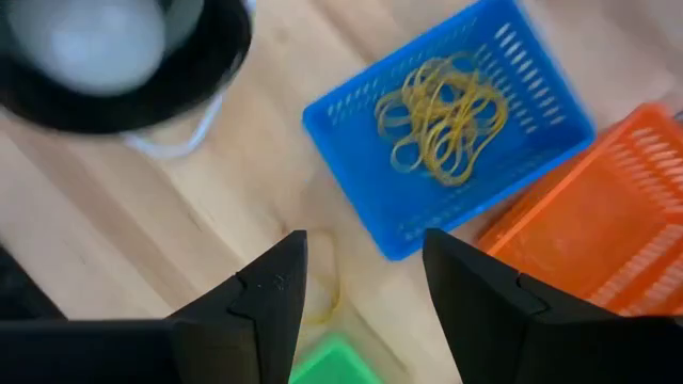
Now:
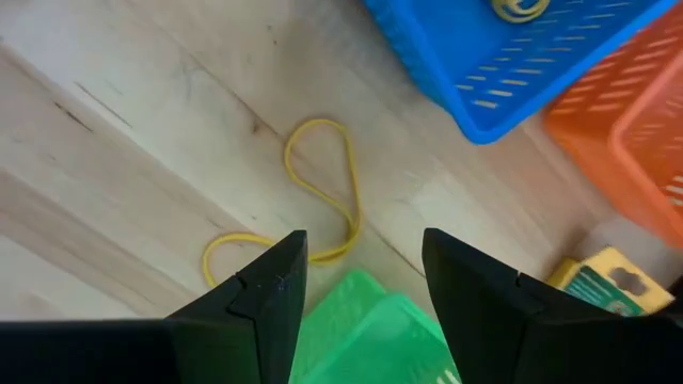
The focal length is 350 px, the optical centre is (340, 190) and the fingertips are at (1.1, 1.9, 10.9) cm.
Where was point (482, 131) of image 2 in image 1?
[396, 253]
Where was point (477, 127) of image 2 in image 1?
[394, 250]
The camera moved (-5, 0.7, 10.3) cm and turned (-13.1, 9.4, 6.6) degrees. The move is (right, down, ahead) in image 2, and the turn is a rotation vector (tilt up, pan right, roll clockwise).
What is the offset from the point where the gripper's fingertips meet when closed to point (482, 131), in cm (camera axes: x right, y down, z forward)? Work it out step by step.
In image 1: (396, 253)
Lens distortion: small
With the camera's turn undone = (396, 253) rotated by (13.1, -9.4, -6.6) degrees = (340, 169)
Disparity in x = 340 - 482 = -142 px
Pixels from centre = 340 - 340 = 0 px
Depth = (focal length * move right - pixels from centre * move ahead) / disparity = (350 * (-5) - 0 * 10.3) / (-142) = (-1750 - 0) / (-142) = -1750 / (-142) = 12.3 cm
Right of the camera = (x - centre x) * depth / focal length = (482 - 340) * 12.3 / 350 = 5.0 cm
Down from the camera = (y - centre y) * depth / focal length = (131 - 190) * 12.3 / 350 = -2.1 cm
Offset = (right, down, depth) - fingertips = (5.0, -2.1, 12.3) - (1.1, 1.9, 10.9) = (3.9, -4.0, 1.4) cm
Between the fingers? no
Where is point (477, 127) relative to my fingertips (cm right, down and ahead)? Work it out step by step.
In image 1: (394, 250)
Lens distortion: small
With the camera's turn undone = (394, 250) rotated by (13.1, -9.4, -6.6) degrees = (338, 166)
Disparity in x = 338 - 477 = -139 px
Pixels from centre = 338 - 340 = -2 px
Depth = (focal length * move right - pixels from centre * move ahead) / disparity = (350 * (-5) - (-2) * 10.3) / (-139) = (-1750 - (-20.6)) / (-139) = -1729.4 / (-139) = 12.4 cm
Right of the camera = (x - centre x) * depth / focal length = (477 - 340) * 12.4 / 350 = 4.9 cm
Down from the camera = (y - centre y) * depth / focal length = (127 - 190) * 12.4 / 350 = -2.2 cm
Offset = (right, down, depth) - fingertips = (4.9, -2.2, 12.4) - (1.1, 1.9, 10.9) = (3.8, -4.1, 1.5) cm
Between the fingers? no
